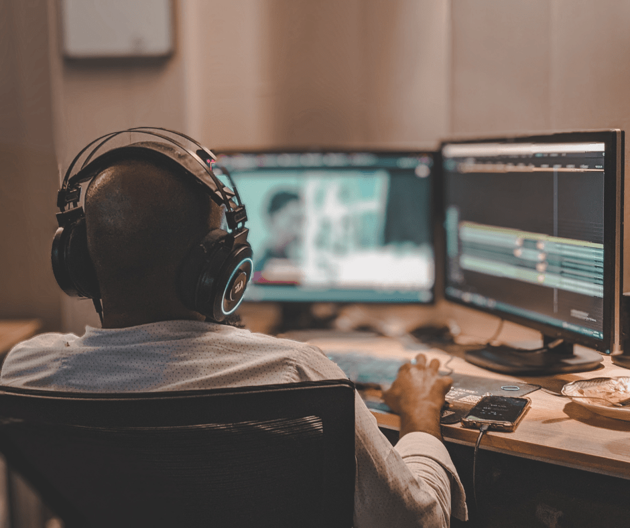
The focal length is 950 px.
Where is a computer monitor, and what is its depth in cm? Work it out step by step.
Location: (538, 242)
Endpoints: (522, 138), (558, 371)
Size in pixels = √((558 - 522)² + (371 - 138)²) = 236 px
Actual size ≈ 36.7 cm
Distance from the camera = focal length · actual size / size in pixels = 950 · 36.7 / 236 = 147.7 cm
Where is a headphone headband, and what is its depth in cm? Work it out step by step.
Location: (163, 149)
Endpoints: (73, 160), (231, 179)
Size in pixels = √((231 - 73)² + (179 - 160)²) = 159 px
Actual size ≈ 18.9 cm
Distance from the camera = focal length · actual size / size in pixels = 950 · 18.9 / 159 = 112.9 cm
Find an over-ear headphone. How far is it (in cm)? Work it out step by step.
Location: (206, 257)
Endpoints: (64, 181), (250, 267)
Size in pixels = √((250 - 64)² + (267 - 181)²) = 205 px
Actual size ≈ 24.5 cm
Distance from the camera = focal length · actual size / size in pixels = 950 · 24.5 / 205 = 113.5 cm
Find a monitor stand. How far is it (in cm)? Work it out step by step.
Location: (535, 358)
Endpoints: (466, 358), (600, 358)
Size in pixels = 600 - 466 = 134 px
Actual size ≈ 21.4 cm
Distance from the camera = focal length · actual size / size in pixels = 950 · 21.4 / 134 = 151.7 cm
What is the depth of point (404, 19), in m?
1.87
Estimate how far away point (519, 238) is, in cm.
150.8
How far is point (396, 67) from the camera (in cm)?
189.0
